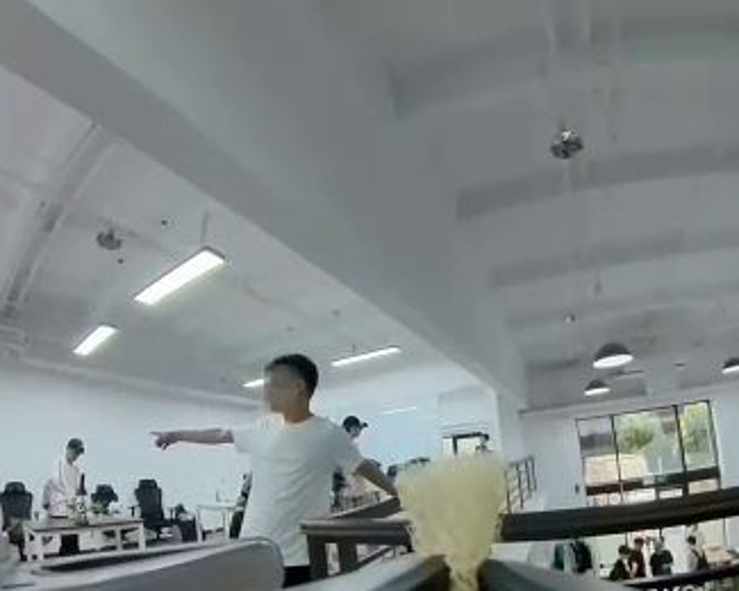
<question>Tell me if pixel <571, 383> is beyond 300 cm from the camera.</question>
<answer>Yep.</answer>
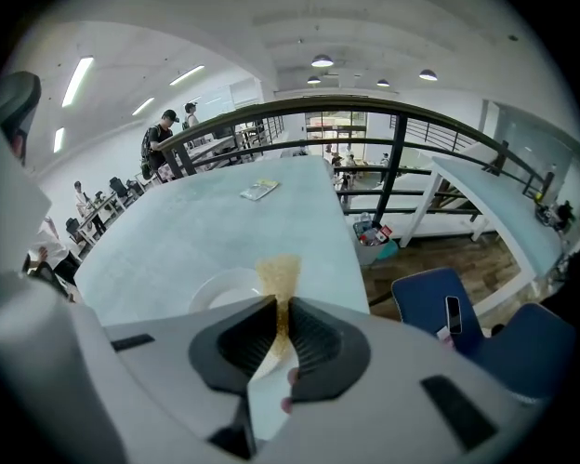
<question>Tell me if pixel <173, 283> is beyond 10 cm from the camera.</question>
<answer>Yep.</answer>
